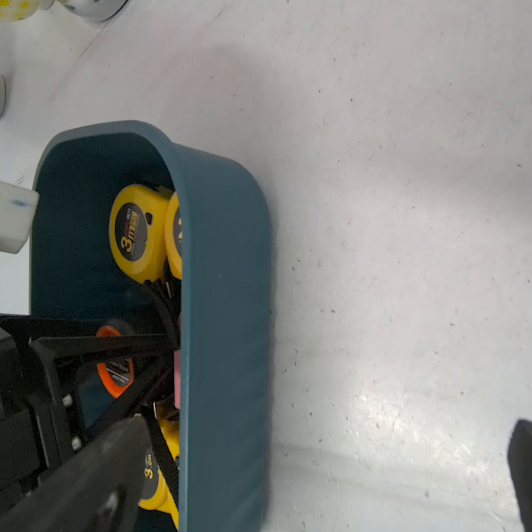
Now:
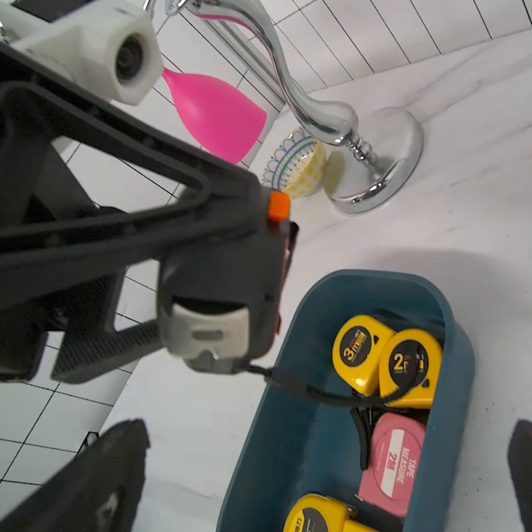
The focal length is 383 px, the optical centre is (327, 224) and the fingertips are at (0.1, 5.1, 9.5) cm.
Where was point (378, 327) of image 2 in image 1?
[148, 199]
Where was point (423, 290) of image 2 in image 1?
[147, 141]
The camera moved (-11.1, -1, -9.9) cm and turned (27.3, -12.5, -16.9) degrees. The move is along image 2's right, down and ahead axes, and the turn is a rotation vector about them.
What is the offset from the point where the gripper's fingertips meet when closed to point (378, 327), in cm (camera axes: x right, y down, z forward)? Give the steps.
In image 1: (148, 199)
Lens distortion: small
With the camera's turn undone = (148, 199) rotated by (-27.3, 12.5, 16.9) degrees = (223, 343)
Shift in x = 223 - 378 = -155 px
Pixels from centre = 223 - 327 = -104 px
Depth = (focal length · move right - pixels from centre · move ahead) / shift = (383 · (-11.1) - (-104) · (-9.9)) / (-155) = (-4251.3 - 1029.6) / (-155) = -5280.9 / (-155) = 34.1 cm
Right of the camera ≈ 4.5 cm
Down from the camera ≈ 8.5 cm
Offset = (right, down, depth) - fingertips = (4.5, 8.5, 34.1) - (0.1, 5.1, 9.5) = (4.4, 3.4, 24.6) cm
Between the fingers? no
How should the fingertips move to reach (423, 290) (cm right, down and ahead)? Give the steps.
In image 1: (147, 141)
Lens distortion: small
With the camera's turn undone = (147, 141) rotated by (-27.3, 12.5, 16.9) degrees = (245, 291)
Shift in x = 245 - 423 = -178 px
Pixels from centre = 245 - 327 = -82 px
Depth = (focal length · move right - pixels from centre · move ahead) / shift = (383 · (-11.1) - (-82) · (-9.9)) / (-178) = (-4251.3 - 811.8) / (-178) = -5063.1 / (-178) = 28.4 cm
Right of the camera ≈ 7.1 cm
Down from the camera ≈ 4.5 cm
Offset = (right, down, depth) - fingertips = (7.1, 4.5, 28.4) - (0.1, 5.1, 9.5) = (7.0, -0.6, 18.9) cm
Between the fingers? no
